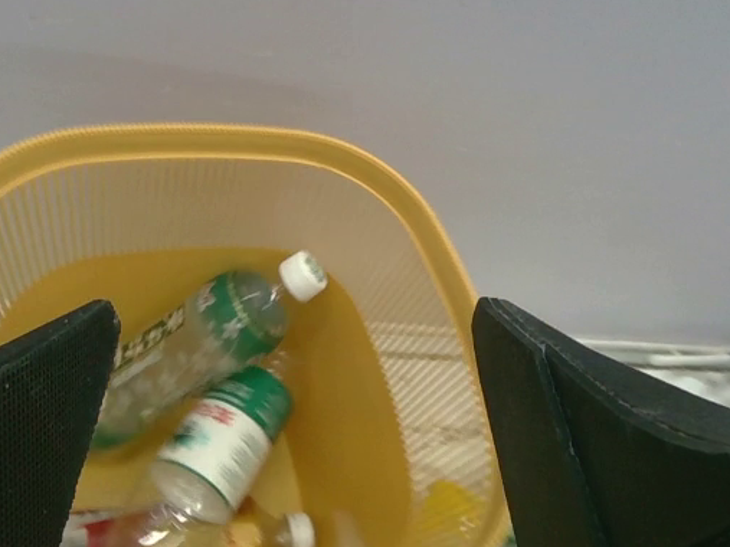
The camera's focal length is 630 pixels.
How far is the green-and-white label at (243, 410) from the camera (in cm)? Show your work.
Actual size ~ 8.2 cm
Endpoints: (200, 477), (269, 373)
Size in pixels = sqrt((269 - 200)**2 + (477 - 373)**2) = 125 px
Depth = focal length * actual size / size in pixels = 630 * 8.2 / 125 = 41.3 cm
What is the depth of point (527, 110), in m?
0.415
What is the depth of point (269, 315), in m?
0.431
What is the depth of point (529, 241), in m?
0.549
